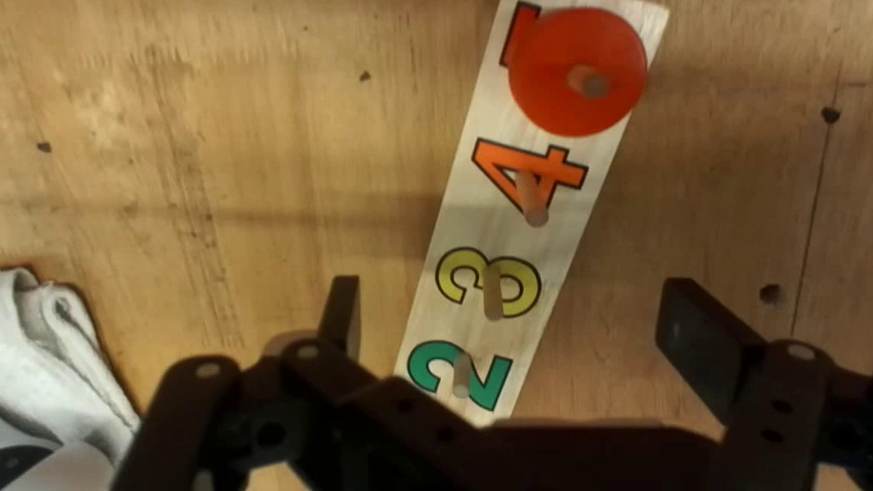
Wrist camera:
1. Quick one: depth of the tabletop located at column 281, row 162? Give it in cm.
About 22.6 cm.
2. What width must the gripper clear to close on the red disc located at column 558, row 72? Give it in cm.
Probably around 4.4 cm.
